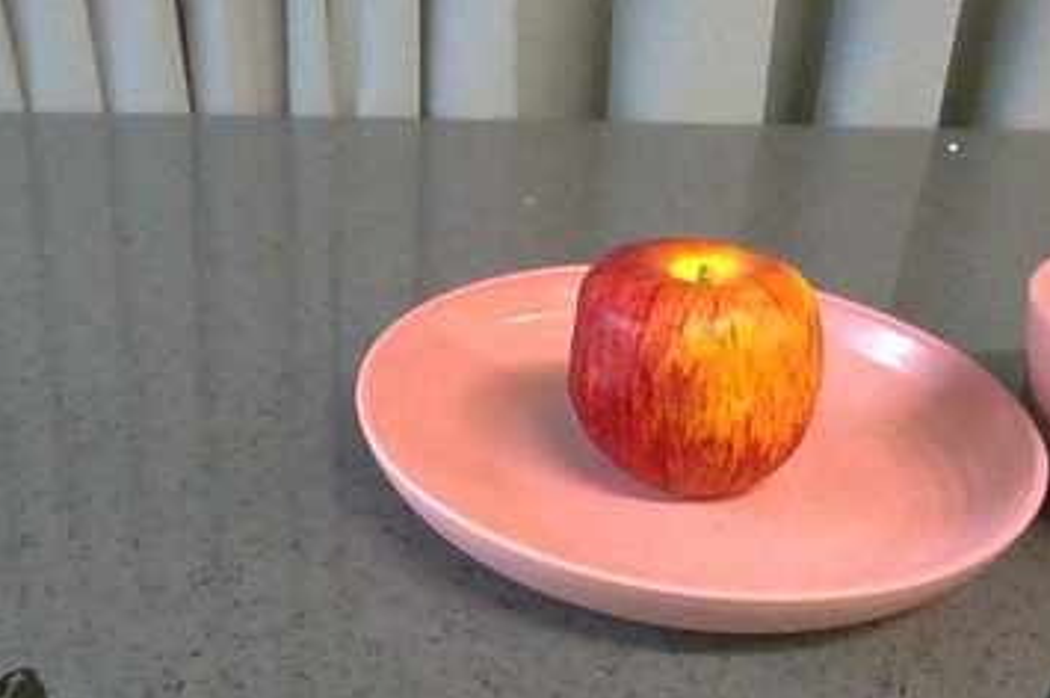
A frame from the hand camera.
Do you know how wide the apple is?
A) 3.3 cm B) 1.6 cm C) 6.6 cm
Answer: C
Length of the straight line joining the apple at pixel [690, 365] and the plate at pixel [483, 453]?
A) 7.9 cm B) 24.8 cm C) 14.0 cm D) 4.5 cm
Answer: A
